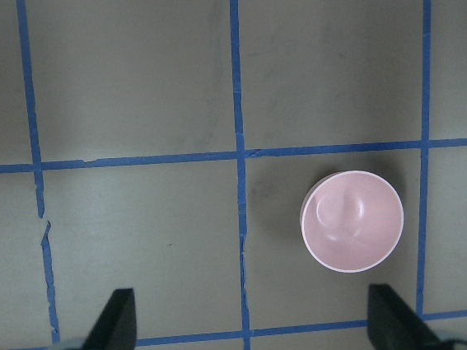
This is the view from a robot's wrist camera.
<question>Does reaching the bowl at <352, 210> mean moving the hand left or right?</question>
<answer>right</answer>
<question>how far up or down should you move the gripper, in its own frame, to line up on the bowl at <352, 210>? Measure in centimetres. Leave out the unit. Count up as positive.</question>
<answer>-4.1</answer>
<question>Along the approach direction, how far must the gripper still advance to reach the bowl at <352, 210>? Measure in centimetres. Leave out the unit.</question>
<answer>31.7</answer>
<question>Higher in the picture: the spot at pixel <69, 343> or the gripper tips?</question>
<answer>the gripper tips</answer>
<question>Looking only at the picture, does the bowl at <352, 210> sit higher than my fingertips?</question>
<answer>yes</answer>
